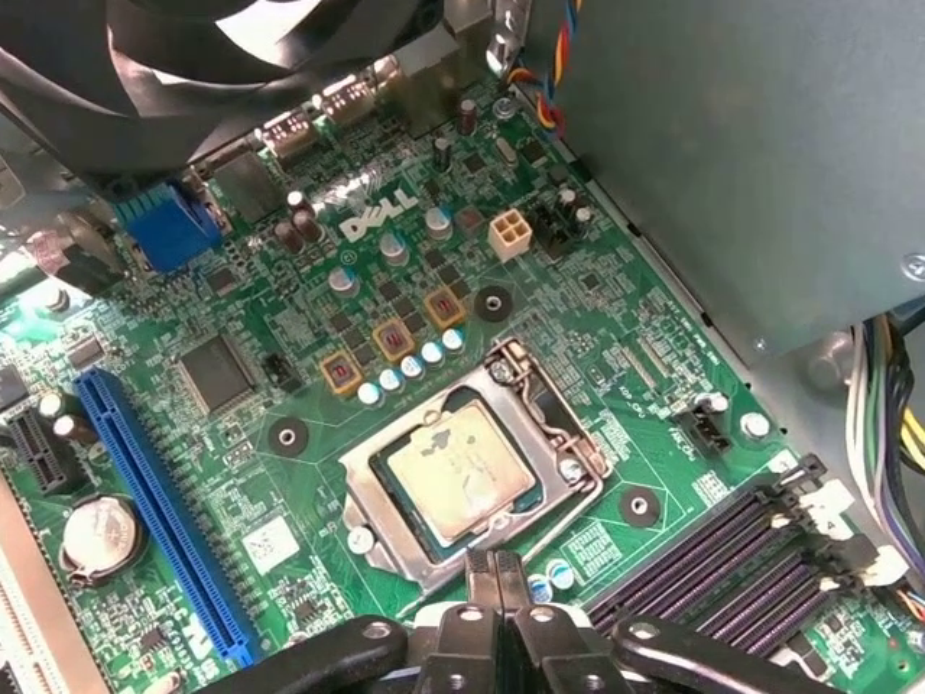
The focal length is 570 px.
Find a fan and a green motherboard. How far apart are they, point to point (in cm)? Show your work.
Fan: at (130, 87), depth ≈ 12.6 cm
Green motherboard: at (627, 357), depth ≈ 17.8 cm
Difference in the image plane ≈ 13.9 cm
Depth difference = 17.8 - 12.6 = 5.2 cm
Total distance = sqrt(difference in the image plane^2 + depth difference^2) = sqrt(13.9^2 + 5.2^2) = 14.8 cm
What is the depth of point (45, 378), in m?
0.174
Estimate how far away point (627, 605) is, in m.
0.156
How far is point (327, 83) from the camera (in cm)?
14.1
